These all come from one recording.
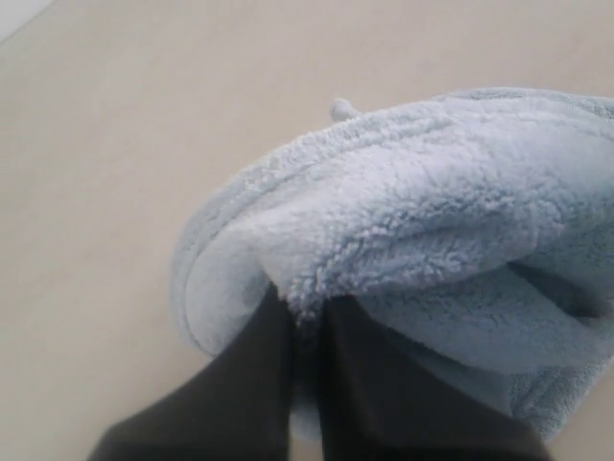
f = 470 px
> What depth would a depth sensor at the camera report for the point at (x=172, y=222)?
39.5 centimetres
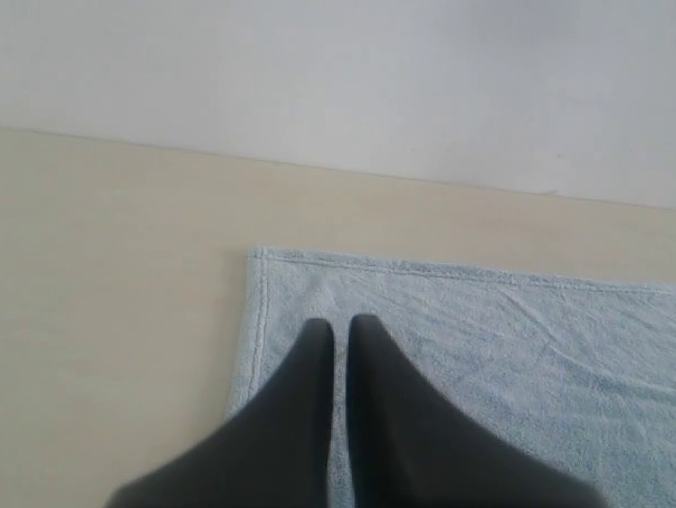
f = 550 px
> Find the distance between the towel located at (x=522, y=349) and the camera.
55.5 centimetres
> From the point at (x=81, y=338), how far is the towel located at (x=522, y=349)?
41.7 centimetres
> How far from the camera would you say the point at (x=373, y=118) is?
74.2 centimetres
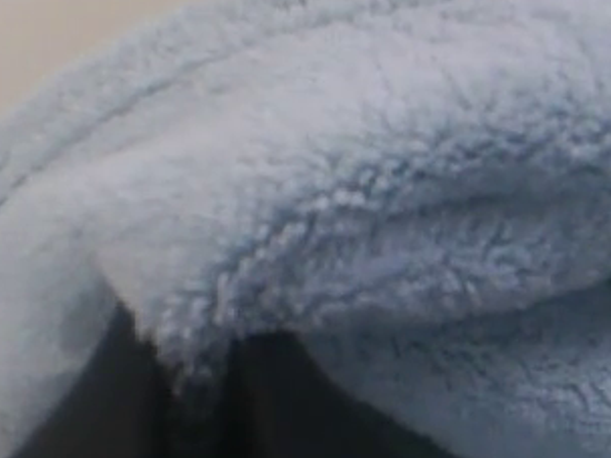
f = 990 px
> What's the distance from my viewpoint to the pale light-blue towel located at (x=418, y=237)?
11.6 centimetres
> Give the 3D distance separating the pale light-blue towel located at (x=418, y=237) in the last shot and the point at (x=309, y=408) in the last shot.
3.2 centimetres
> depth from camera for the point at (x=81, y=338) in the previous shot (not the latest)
50.1 centimetres
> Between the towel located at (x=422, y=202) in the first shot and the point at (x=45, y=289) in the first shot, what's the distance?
39.2 centimetres
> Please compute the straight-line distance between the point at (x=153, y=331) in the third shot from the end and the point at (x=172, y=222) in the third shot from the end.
8.9 centimetres
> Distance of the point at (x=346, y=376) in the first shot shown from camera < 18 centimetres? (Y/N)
Y
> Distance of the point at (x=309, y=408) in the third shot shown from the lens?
9.0 centimetres
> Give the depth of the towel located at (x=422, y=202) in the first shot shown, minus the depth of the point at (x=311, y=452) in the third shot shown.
2.5 centimetres
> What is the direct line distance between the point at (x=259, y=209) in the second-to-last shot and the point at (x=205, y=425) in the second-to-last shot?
31.7 centimetres
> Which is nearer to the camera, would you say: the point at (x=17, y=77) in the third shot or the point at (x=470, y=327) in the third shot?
the point at (x=470, y=327) in the third shot
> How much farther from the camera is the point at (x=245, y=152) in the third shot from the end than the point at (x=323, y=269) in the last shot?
29.0 centimetres
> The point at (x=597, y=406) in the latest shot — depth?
13.2 centimetres
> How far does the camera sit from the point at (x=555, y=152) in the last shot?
11.4 centimetres
